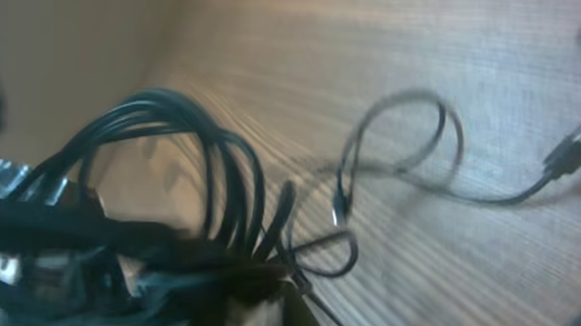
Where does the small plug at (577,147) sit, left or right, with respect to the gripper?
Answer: Right
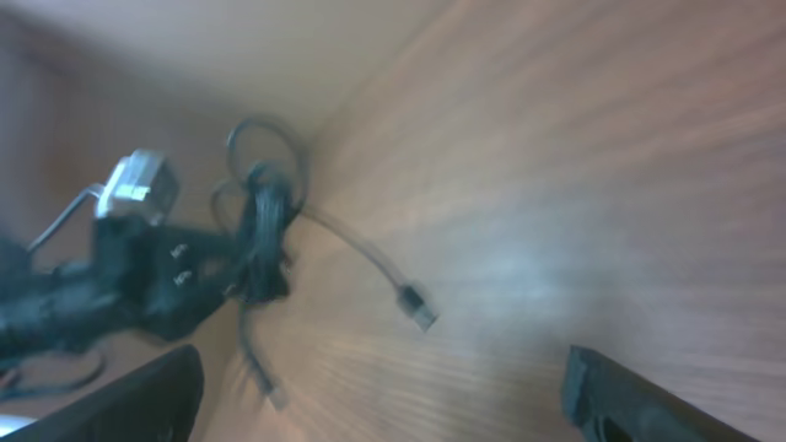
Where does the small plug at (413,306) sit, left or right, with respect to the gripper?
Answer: Right
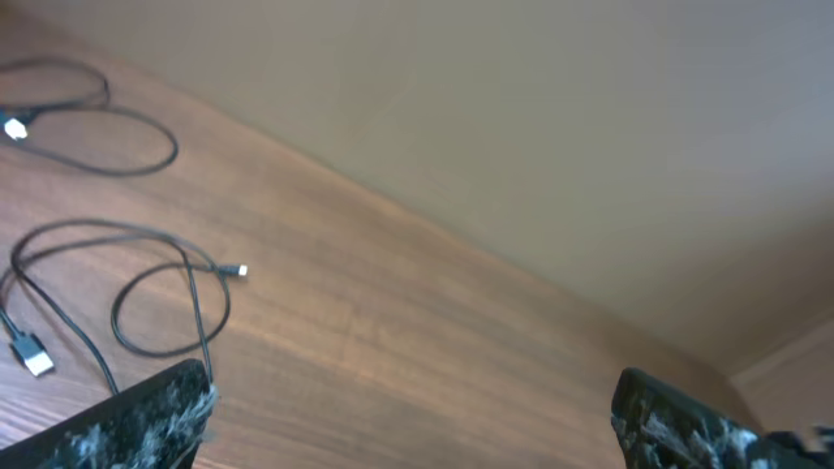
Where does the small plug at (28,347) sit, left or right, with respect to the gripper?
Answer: Left
